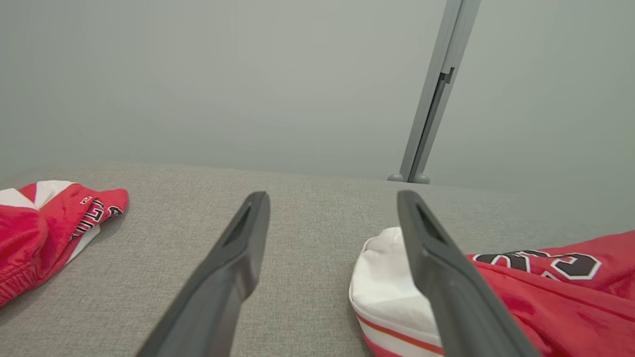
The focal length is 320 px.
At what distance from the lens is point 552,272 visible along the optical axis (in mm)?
250

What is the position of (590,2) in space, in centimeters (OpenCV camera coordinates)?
(56.7, -36.6, 60.4)

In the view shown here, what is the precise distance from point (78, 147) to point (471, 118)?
86.3cm

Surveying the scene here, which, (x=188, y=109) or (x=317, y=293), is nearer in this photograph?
(x=317, y=293)

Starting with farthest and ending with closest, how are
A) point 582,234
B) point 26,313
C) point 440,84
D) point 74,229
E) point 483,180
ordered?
point 483,180, point 440,84, point 582,234, point 74,229, point 26,313

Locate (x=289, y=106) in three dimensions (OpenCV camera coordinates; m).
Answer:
(-0.059, -0.152, 0.682)

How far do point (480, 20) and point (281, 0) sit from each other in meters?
0.399

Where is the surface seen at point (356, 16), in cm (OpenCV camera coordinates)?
(7.4, -31.0, 60.4)

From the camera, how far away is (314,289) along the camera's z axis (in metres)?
0.266

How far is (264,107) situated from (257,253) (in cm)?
62.2

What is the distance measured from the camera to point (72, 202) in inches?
11.14

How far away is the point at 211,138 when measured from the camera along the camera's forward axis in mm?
705

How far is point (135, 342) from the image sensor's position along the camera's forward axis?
0.217m

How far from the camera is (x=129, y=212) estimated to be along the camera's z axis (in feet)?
1.099

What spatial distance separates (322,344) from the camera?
0.226 metres

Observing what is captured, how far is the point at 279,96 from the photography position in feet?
2.197

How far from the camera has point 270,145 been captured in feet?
2.368

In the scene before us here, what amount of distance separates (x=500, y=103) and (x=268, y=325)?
0.714 meters

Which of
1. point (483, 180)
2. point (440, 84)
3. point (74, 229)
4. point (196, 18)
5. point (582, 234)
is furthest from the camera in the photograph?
point (483, 180)

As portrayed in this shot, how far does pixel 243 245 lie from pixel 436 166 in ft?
2.538

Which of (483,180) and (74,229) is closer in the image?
(74,229)

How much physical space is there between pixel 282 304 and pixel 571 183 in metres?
0.923

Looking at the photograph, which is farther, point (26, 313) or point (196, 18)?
point (196, 18)
